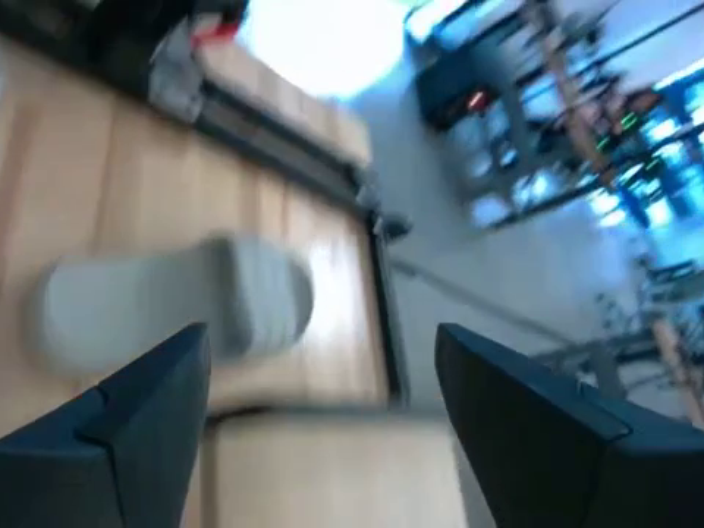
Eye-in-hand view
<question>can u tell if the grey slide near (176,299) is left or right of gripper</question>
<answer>left</answer>
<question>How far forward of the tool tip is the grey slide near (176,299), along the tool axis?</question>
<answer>229 mm</answer>
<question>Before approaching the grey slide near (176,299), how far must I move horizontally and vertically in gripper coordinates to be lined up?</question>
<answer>left by 97 mm, then down by 94 mm</answer>
